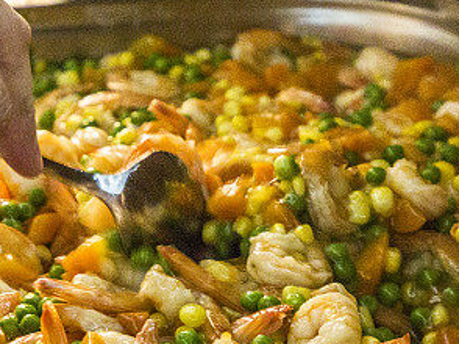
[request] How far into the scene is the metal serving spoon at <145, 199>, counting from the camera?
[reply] 113.1 centimeters
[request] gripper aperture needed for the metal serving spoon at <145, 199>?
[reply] 5.8 centimeters
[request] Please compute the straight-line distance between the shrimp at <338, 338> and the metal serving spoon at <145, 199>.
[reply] 16.9 centimeters
